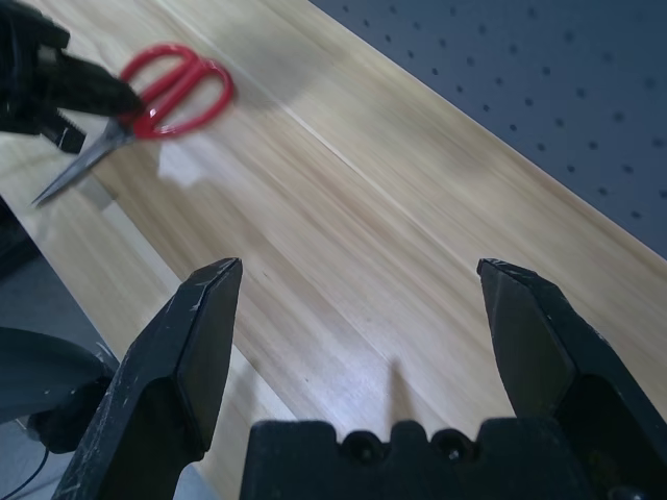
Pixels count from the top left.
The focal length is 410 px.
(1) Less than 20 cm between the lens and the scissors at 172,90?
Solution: no
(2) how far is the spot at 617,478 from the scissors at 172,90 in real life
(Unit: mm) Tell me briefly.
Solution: The distance separating the scissors at 172,90 and the spot at 617,478 is roughly 332 mm.
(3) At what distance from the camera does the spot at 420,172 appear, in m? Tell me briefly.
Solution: The estimated depth of the spot at 420,172 from the camera is 0.281 m.
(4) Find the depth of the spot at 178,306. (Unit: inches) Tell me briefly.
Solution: The spot at 178,306 has a depth from the camera of 3.8 in.
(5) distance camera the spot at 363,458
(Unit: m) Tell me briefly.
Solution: The spot at 363,458 appears at a camera distance of 0.061 m.
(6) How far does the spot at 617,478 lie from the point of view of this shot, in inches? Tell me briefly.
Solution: The spot at 617,478 lies at roughly 2.7 in from the camera.
